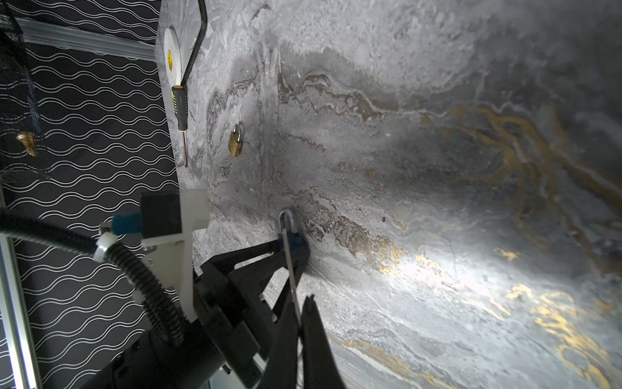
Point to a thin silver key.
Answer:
(289, 266)

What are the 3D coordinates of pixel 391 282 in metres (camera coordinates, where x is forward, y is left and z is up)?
(0.154, -0.065, -0.062)

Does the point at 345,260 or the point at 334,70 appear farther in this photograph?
the point at 345,260

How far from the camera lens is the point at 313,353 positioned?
0.065 metres

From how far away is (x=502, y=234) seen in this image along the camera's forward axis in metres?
0.103

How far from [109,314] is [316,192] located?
0.783 metres

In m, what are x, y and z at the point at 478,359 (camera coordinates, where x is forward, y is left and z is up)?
(0.119, -0.098, -0.087)

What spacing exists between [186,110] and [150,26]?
0.381 m

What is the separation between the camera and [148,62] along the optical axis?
745mm

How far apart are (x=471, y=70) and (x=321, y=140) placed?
0.105m

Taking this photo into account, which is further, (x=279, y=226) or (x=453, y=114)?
(x=279, y=226)

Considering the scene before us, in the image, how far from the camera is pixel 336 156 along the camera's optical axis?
0.576 feet

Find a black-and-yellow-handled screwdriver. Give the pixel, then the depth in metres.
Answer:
(180,104), 0.475 metres

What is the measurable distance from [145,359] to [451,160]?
221 mm

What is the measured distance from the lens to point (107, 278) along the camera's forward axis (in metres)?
0.631

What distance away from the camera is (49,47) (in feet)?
1.975

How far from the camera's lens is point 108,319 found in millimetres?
623

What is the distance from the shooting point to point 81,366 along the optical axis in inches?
22.88

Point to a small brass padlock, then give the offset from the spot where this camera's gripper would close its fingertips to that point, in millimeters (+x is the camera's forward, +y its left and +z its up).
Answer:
[235, 143], offset (204, 88, 109)

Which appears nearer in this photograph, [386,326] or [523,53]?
[523,53]
